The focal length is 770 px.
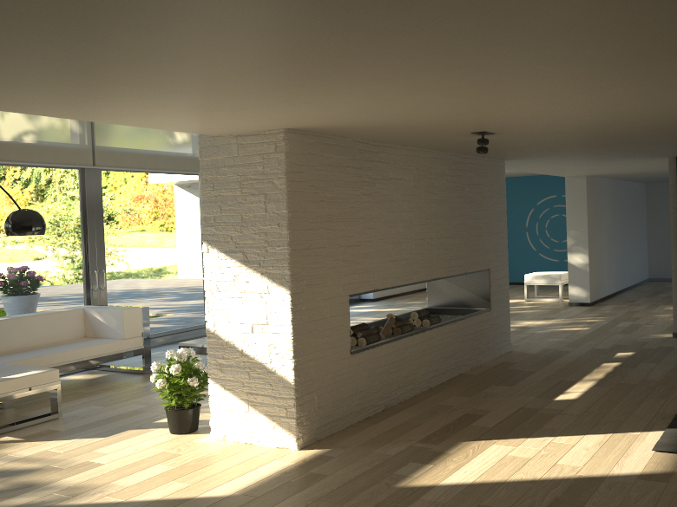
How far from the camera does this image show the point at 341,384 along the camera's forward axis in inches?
202

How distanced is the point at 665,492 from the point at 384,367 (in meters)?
2.33

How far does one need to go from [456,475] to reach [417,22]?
2.65 m

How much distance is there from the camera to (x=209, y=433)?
5205mm

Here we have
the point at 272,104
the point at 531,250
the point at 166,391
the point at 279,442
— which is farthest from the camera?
the point at 531,250

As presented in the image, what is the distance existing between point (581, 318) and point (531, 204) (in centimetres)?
553

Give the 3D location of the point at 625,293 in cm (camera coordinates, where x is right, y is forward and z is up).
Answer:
(491, 1294, -68)

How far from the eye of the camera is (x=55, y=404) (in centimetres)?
586

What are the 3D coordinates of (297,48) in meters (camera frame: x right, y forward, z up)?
(-0.14, 2.55, 0.68)

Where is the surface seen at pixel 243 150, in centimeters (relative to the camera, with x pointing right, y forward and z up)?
(-59, 480, 64)

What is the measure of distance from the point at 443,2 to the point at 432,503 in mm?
2512

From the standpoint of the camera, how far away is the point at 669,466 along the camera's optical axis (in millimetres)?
4044

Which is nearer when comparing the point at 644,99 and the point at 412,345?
the point at 644,99

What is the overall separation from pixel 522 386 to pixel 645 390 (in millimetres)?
936

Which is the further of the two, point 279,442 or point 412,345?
point 412,345

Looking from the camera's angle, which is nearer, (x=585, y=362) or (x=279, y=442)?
(x=279, y=442)

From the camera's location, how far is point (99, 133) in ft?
28.0

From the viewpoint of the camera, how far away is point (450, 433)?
4.90 meters

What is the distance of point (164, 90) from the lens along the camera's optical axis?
3.27 m

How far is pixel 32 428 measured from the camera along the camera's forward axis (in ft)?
18.4

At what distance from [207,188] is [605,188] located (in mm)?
8899

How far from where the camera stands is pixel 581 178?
11.3 m

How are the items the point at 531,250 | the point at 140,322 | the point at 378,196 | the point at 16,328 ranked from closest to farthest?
the point at 378,196 → the point at 16,328 → the point at 140,322 → the point at 531,250
